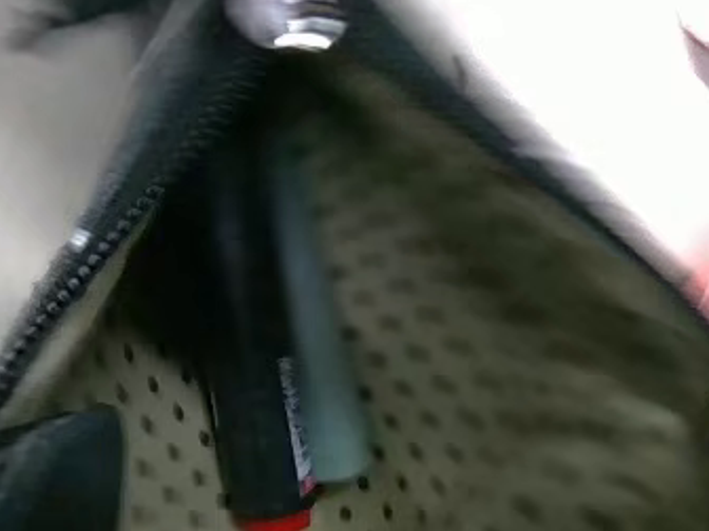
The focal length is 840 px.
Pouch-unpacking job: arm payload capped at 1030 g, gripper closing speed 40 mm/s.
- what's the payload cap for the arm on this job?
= The arm payload is capped at 1030 g.
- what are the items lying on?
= They're lying on a beige fabric lining inside an open pouch.
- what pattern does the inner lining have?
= small dark dots
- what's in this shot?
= A blurry close-up into an open zippered pouch holding a dark pen-like item with a red end and a pale blue-green stick beside it.
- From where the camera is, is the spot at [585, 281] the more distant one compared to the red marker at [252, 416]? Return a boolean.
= false
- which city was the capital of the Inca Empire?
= Cusco was the capital of the Inca Empire.
